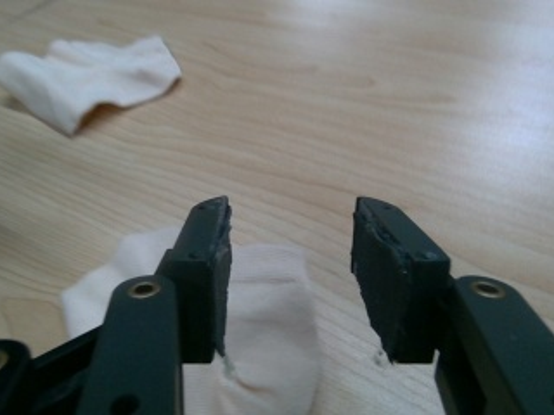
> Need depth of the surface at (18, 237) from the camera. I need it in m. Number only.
0.189
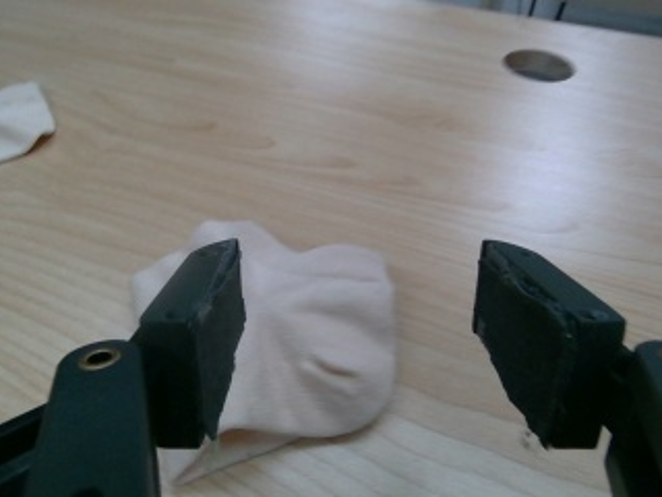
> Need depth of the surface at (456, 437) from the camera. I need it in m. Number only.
0.154
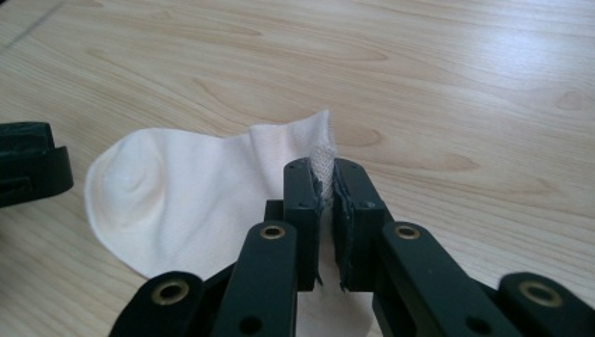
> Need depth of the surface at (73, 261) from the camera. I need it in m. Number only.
0.166
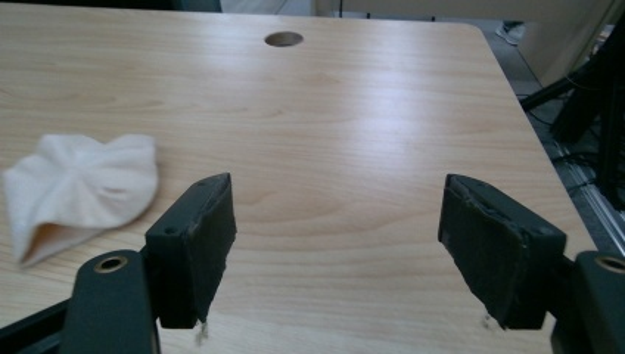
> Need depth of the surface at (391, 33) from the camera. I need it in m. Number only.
0.417
